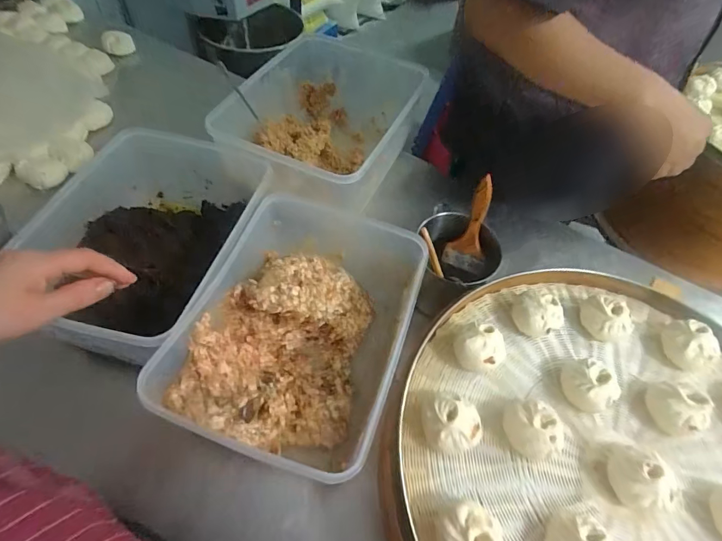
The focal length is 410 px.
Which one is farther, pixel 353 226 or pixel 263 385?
pixel 353 226

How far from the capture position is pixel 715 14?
0.578 m

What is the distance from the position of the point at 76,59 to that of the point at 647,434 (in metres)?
1.168

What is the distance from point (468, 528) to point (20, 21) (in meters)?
1.344

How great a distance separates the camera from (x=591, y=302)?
1.796 ft

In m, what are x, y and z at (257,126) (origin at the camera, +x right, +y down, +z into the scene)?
(-0.178, -0.247, 0.711)

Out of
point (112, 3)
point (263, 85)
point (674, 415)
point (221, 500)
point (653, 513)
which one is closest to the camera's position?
point (653, 513)

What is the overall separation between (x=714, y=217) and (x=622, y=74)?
55.0cm

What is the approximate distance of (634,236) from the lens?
1021mm

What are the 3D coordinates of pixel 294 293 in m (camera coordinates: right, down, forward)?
(-0.082, 0.029, 0.511)

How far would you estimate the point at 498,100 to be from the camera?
70.5cm

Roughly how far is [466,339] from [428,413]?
0.325 ft

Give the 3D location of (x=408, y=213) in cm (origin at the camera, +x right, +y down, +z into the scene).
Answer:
(9.0, -10.9, 79.0)

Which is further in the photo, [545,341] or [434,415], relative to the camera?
[545,341]

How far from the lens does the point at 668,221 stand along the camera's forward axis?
962 mm

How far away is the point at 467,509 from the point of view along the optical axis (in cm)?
38.1

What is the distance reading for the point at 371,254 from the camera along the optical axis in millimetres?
614

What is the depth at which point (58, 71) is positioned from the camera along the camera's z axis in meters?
0.864

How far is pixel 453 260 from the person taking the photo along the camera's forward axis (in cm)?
64.9

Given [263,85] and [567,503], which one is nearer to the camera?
[567,503]

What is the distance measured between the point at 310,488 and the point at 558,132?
0.674m

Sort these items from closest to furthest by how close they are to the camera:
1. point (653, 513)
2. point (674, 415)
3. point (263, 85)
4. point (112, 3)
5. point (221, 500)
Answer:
point (653, 513)
point (674, 415)
point (221, 500)
point (263, 85)
point (112, 3)

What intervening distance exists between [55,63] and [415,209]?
81.2cm
